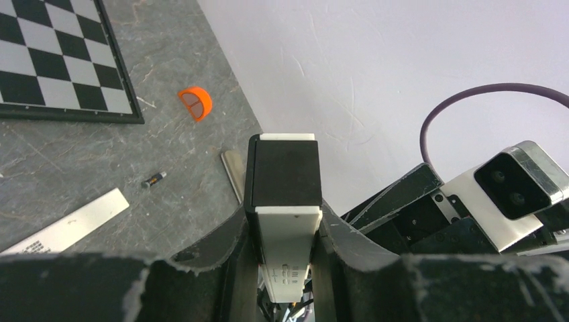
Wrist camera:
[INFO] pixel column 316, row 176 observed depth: 8.8 cm
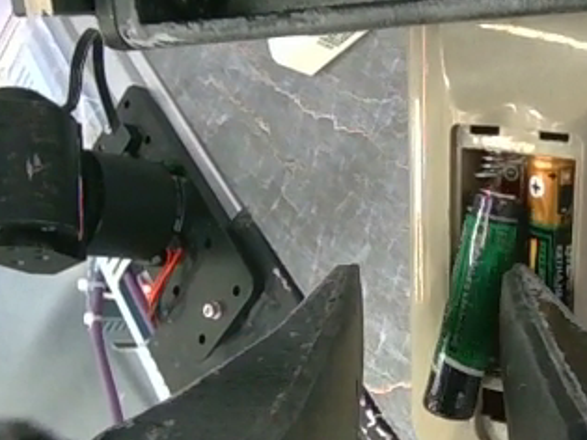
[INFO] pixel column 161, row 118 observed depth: 55.7 cm
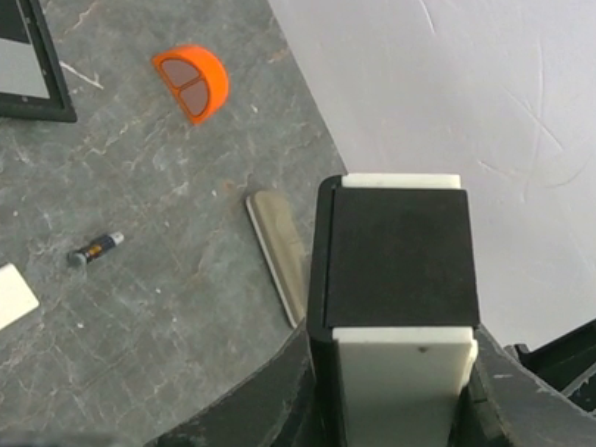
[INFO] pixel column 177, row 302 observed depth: 48.2 cm
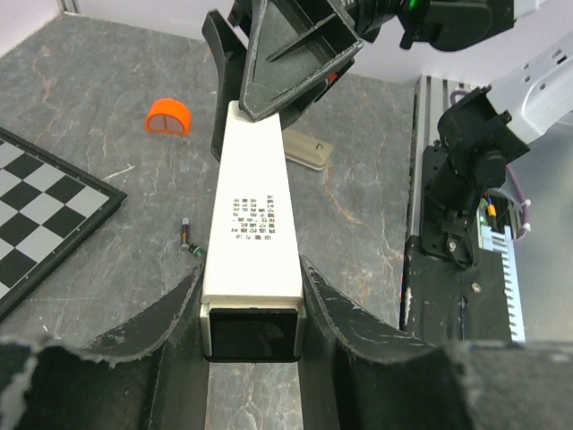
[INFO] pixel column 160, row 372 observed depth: 6.4 cm
